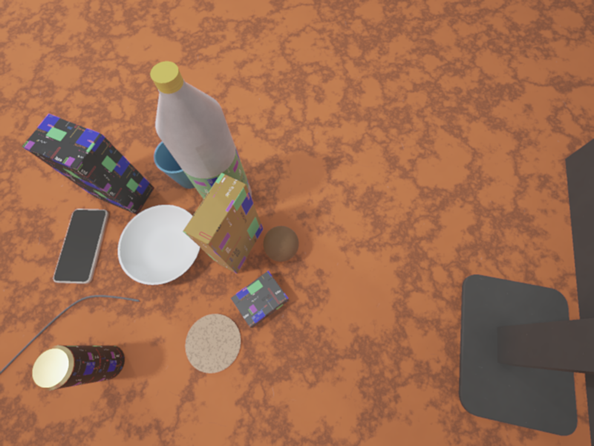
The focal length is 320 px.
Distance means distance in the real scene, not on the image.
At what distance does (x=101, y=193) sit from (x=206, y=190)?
207 millimetres

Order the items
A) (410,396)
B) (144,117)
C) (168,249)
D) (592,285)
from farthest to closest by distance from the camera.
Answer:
1. (144,117)
2. (168,249)
3. (410,396)
4. (592,285)

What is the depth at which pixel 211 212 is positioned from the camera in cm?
42.6

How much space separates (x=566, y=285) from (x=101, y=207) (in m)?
0.86

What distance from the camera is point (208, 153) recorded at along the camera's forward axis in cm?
42.6

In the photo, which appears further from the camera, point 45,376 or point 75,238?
point 75,238

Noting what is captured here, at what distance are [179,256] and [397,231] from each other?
0.41 metres

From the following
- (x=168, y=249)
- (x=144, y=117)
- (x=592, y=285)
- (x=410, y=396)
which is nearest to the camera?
(x=592, y=285)

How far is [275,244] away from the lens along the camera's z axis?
0.54 meters

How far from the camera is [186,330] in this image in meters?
0.55

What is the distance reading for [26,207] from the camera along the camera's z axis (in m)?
0.64

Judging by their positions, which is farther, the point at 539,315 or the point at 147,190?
the point at 147,190

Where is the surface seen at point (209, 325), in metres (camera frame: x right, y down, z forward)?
(-0.149, 0.174, 0.550)

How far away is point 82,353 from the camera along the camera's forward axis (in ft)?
1.45

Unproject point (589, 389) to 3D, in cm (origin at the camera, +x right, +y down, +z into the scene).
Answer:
(33.5, 19.0, 37.2)

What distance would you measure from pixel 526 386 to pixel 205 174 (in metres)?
0.58

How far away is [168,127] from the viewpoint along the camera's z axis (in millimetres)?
390

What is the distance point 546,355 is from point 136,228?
0.66 metres

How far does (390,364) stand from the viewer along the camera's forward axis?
0.52 metres

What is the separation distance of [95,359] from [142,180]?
0.31 meters

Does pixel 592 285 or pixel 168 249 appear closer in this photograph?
pixel 592 285

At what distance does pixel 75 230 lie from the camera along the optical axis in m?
0.61

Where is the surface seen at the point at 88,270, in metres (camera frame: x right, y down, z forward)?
(-0.376, 0.086, 0.585)
